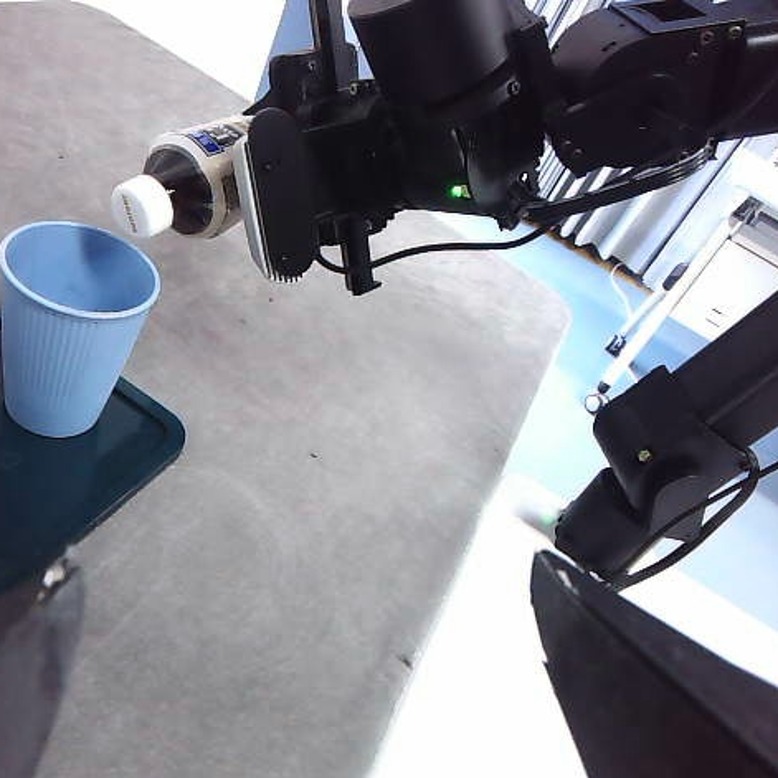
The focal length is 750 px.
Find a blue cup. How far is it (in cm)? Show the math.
Location: (81, 289)
Edges: (77, 224), (85, 430)
Apparent size = √((85 − 77)² + (430 − 224)²) = 206 px
Physical size ≈ 12.6 cm
Depth = focal length × physical size ÷ apparent size = 750 × 12.6 ÷ 206 = 45.9 cm
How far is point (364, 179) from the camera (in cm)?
37.3
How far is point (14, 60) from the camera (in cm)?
86.1
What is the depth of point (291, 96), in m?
0.380
